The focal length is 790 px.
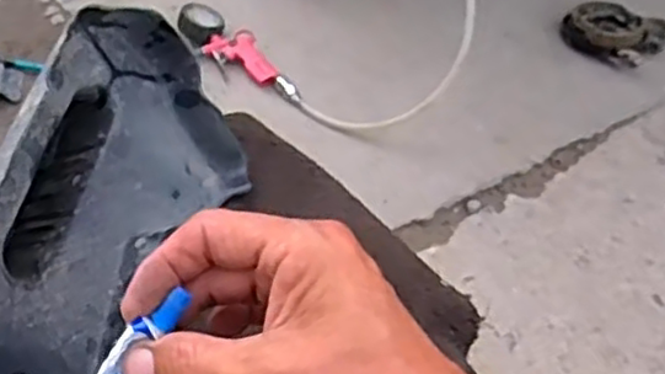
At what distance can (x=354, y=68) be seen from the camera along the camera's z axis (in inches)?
48.28

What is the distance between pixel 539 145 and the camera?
45.10 inches

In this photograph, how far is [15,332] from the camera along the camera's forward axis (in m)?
0.378

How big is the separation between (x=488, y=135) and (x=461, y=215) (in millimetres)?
133

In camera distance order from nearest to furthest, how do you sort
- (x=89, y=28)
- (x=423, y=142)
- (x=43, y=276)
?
(x=43, y=276) → (x=89, y=28) → (x=423, y=142)

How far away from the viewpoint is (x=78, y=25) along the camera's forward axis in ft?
1.494

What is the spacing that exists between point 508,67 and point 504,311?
400mm

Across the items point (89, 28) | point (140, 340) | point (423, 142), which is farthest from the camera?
point (423, 142)

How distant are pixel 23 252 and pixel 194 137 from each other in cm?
13.5

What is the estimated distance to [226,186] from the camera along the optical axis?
1.656 feet

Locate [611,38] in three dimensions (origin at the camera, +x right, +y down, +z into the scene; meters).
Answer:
(0.401, -0.216, 1.245)

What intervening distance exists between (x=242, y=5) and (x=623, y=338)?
750mm

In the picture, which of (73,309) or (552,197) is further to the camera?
(552,197)

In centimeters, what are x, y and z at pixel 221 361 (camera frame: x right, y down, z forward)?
(-3.9, 6.2, 27.9)

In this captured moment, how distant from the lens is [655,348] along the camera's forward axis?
993 millimetres

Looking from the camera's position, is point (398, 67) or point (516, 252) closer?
point (516, 252)

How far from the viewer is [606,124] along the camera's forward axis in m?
1.179

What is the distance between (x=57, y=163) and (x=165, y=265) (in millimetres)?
206

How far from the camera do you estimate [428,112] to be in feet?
3.679

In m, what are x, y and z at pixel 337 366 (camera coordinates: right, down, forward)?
(0.001, 0.061, 0.273)

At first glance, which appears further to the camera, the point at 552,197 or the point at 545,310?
the point at 552,197

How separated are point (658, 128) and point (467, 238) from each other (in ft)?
1.098

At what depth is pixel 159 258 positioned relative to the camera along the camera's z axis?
0.997ft
